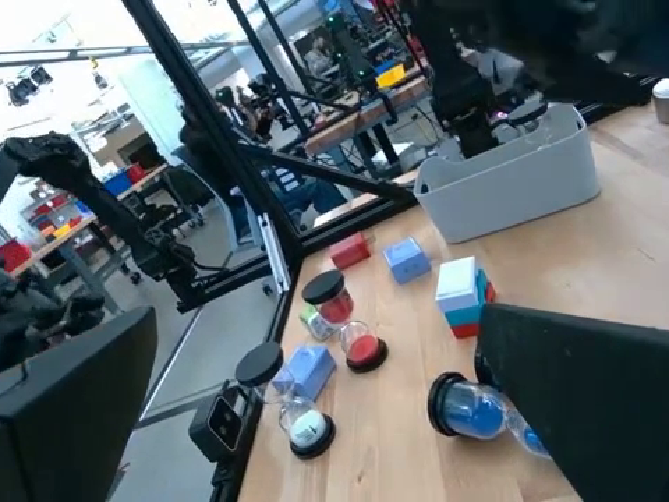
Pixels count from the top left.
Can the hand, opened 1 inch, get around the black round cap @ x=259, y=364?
No.
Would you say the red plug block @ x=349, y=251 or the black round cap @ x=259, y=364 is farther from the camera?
The red plug block.
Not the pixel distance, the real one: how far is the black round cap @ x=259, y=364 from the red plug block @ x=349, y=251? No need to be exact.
0.35 meters.
